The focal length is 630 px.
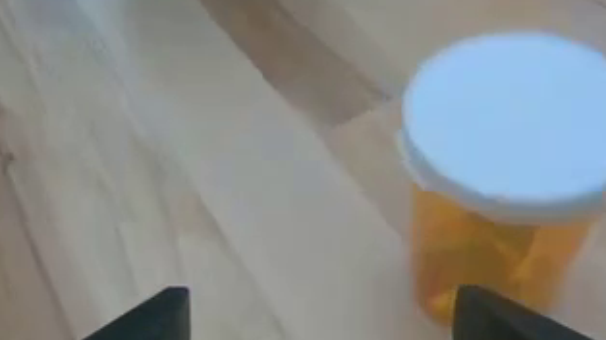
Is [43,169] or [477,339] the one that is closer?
[477,339]

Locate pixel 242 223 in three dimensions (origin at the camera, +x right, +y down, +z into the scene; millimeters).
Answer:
(-19, 17, 195)

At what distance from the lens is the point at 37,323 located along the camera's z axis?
181 mm

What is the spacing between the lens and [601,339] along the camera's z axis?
0.161 meters

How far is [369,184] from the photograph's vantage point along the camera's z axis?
0.651 feet

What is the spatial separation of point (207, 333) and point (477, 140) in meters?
0.095

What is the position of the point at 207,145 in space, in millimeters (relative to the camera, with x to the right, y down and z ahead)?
(-33, -8, 217)

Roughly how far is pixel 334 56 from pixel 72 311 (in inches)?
5.07

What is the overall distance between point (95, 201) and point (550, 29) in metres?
0.172

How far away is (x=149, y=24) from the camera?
0.862 ft

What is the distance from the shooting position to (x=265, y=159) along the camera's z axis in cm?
21.0

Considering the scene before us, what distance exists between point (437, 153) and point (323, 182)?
0.274ft

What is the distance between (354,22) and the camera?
9.76 inches

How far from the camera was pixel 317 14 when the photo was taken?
9.96 inches

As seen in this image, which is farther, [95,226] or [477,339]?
[95,226]

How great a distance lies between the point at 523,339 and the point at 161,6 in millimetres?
226

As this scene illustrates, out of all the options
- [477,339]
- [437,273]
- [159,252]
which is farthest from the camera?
[159,252]

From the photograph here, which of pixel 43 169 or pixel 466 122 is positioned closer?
pixel 466 122

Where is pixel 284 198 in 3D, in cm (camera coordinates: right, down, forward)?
(-0.6, 0.9, 19.9)

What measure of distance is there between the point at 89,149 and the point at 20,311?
0.064 metres

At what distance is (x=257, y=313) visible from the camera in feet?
0.574

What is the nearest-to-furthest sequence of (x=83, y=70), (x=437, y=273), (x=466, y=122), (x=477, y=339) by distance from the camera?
(x=477, y=339)
(x=466, y=122)
(x=437, y=273)
(x=83, y=70)

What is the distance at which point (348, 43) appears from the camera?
9.46 inches
